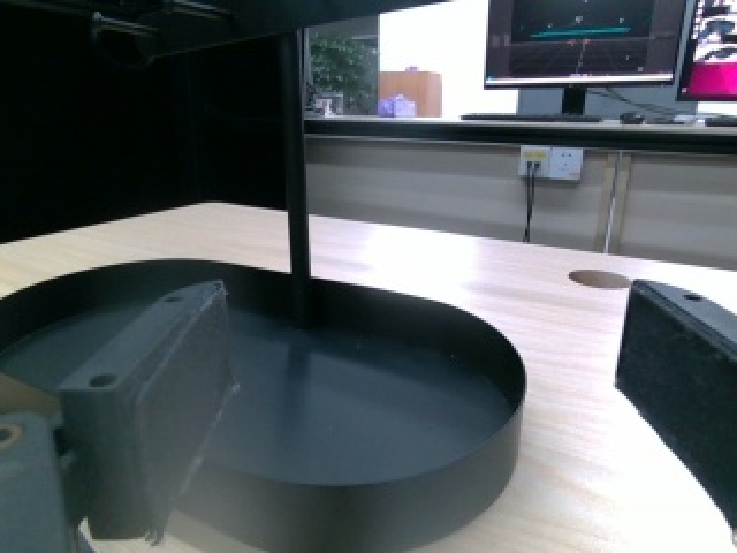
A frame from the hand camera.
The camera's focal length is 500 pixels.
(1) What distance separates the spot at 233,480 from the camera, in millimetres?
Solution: 156 millimetres
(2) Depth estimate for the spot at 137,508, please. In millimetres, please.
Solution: 71 millimetres
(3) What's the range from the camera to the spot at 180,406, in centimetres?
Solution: 8 centimetres
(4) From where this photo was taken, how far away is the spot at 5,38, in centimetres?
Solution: 103 centimetres
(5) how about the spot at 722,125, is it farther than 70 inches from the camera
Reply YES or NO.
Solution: NO
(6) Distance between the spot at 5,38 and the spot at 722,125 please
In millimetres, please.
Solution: 1588 millimetres
